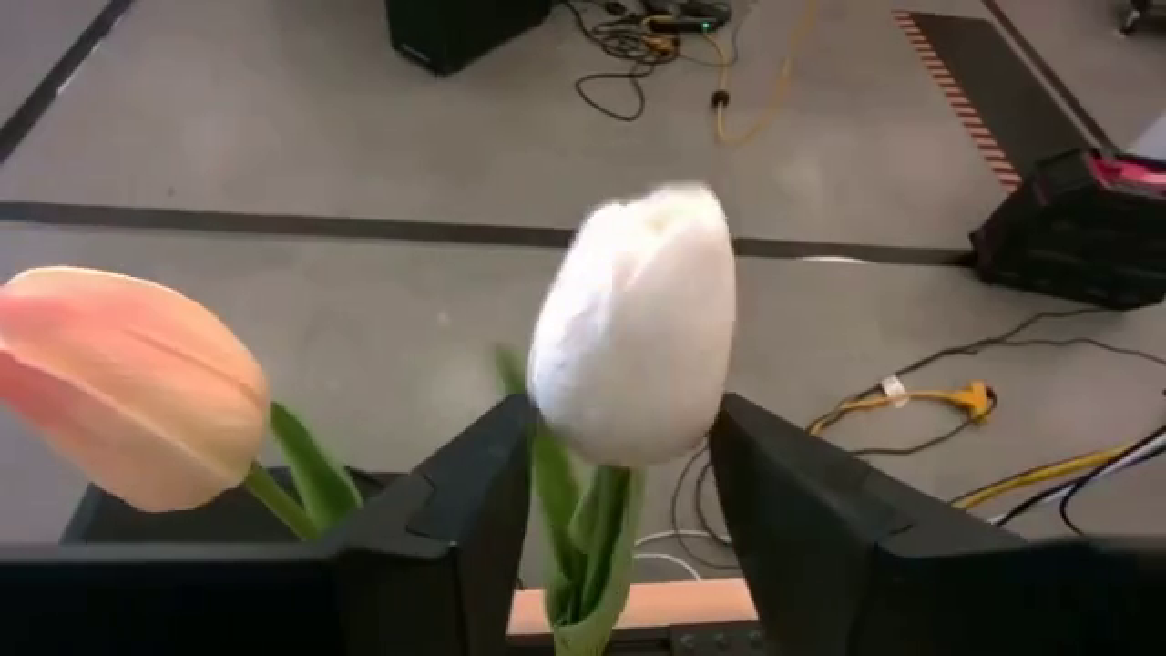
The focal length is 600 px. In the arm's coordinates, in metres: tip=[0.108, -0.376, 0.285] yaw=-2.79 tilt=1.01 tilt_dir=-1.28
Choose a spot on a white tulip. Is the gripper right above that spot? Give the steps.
White tulip: at (638, 338)
Spot straight below the gripper: (637, 423)
Offset right in the picture ≈ -0.004 m
Offset up in the picture ≈ 0.003 m
Picture right, in the arm's axes = (cos(yaw), sin(yaw)) = (cos(-2.79), sin(-2.79)) = (-0.939, -0.344)
Picture up, in the arm's axes = (-sin(yaw), cos(yaw)) = (0.344, -0.939)
Move = offset right × picture right + offset up × picture up = -0.004 × (-0.939, -0.344) + 0.003 × (0.344, -0.939) = (0.005, -0.001) m
New position = tip + move = (0.108, -0.376) + (0.005, -0.001) = (0.113, -0.377) m
Length of the move = √(0.005² + (-0.001)²) = 0.005 m
Lined up (within 0.02 m)? 0.005 < 0.02, so yes
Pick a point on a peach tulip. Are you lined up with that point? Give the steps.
Peach tulip: at (128, 383)
Spot straight below the gripper: (637, 423)
Offset right in the picture ≈ -0.085 m
Offset up in the picture ≈ -0.003 m
Picture right, in the arm's axes = (cos(yaw), sin(yaw)) = (cos(-2.79), sin(-2.79)) = (-0.939, -0.344)
Picture up, in the arm's axes = (-sin(yaw), cos(yaw)) = (0.344, -0.939)
Move = offset right × picture right + offset up × picture up = -0.085 × (-0.939, -0.344) + (-0.003) × (0.344, -0.939) = (0.079, 0.032) m
New position = tip + move = (0.108, -0.376) + (0.079, 0.032) = (0.187, -0.344) m
Length of the move = √(0.079² + 0.032²) = 0.085 m
Lined up (within 0.02 m)? 0.085 ≥ 0.02, so no
